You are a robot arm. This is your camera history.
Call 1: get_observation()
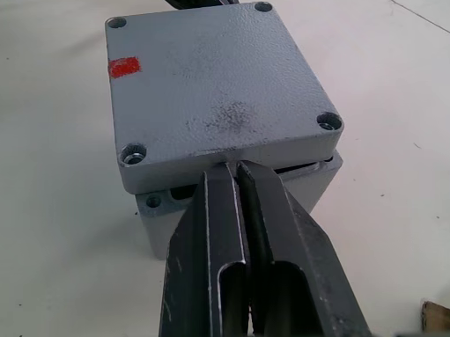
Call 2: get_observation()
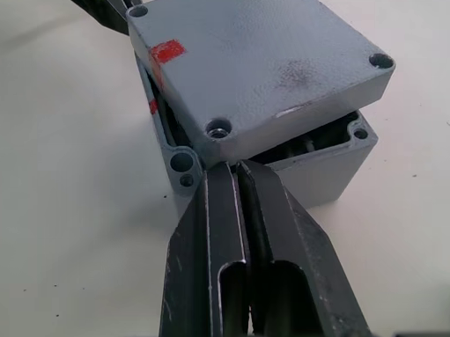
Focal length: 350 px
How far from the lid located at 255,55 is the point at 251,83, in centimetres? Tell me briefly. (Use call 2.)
Roughly 1.3 cm.
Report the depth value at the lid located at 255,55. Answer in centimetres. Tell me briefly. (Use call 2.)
I'd say 10.9 cm.
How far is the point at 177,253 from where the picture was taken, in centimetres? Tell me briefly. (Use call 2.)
Its depth is about 6.6 cm.
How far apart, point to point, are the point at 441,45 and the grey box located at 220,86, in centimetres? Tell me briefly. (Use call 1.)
approx 19.2 cm
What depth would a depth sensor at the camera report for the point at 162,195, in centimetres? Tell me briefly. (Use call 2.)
Estimated at 14.5 cm.
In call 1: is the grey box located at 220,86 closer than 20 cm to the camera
yes
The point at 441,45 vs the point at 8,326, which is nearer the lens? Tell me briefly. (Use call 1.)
I'd say the point at 8,326.
